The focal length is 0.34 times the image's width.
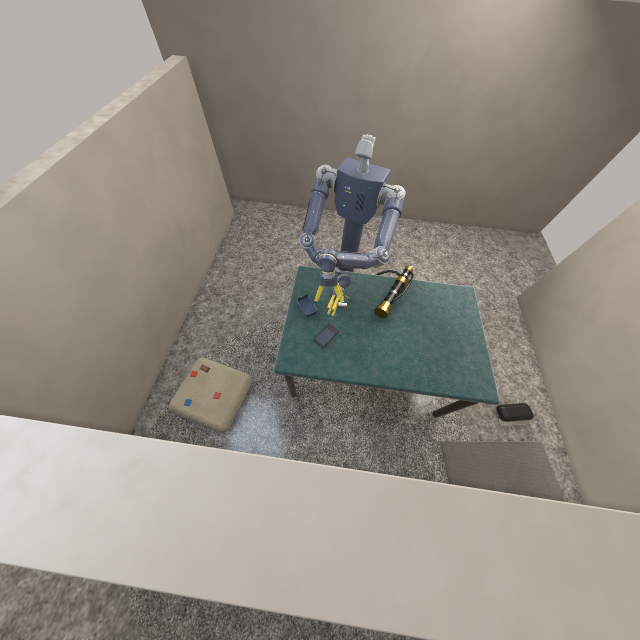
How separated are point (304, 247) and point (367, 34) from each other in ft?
6.432

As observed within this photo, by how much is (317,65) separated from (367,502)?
3148 millimetres

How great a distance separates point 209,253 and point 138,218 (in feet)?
3.439

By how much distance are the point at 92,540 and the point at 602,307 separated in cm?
291.0

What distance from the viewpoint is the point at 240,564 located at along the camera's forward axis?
9.32 inches

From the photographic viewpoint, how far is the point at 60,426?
29.1 cm

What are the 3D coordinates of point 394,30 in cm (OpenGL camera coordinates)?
(59.6, 231.5, -198.3)

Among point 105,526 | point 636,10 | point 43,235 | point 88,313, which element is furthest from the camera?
point 636,10

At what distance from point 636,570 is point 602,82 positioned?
3.545 m

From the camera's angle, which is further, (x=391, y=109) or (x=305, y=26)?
(x=391, y=109)

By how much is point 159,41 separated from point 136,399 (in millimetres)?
3140

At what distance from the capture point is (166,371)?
2.249 m

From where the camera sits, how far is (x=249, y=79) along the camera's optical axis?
236.1cm

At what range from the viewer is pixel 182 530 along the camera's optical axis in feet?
0.813

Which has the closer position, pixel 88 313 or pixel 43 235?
pixel 43 235

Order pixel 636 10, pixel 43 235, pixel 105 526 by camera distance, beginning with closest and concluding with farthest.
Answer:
pixel 105 526 → pixel 43 235 → pixel 636 10

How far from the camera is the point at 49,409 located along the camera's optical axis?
4.470 feet

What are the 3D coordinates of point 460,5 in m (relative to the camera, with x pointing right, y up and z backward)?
(1.041, 2.330, -1.837)

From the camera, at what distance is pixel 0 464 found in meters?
0.271

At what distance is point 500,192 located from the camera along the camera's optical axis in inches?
116.01

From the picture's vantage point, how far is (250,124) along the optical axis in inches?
105.64

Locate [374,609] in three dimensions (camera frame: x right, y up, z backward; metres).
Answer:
(0.049, -0.262, -0.225)

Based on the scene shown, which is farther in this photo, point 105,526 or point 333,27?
point 333,27
